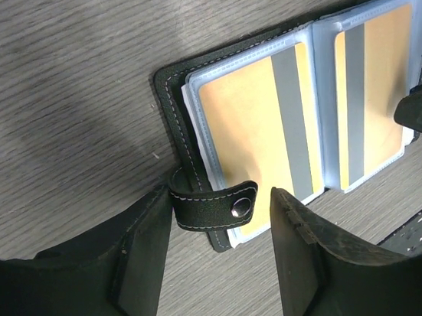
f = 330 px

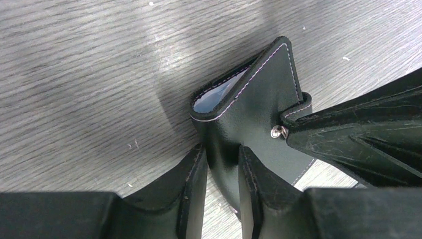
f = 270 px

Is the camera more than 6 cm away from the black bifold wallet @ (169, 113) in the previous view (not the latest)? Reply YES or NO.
YES
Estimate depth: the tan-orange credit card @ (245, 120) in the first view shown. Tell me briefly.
Depth: 14.4 cm.
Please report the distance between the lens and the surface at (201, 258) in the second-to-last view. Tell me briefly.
Looks like 18.2 cm.
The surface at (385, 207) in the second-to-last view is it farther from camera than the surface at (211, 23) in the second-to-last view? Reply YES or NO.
YES
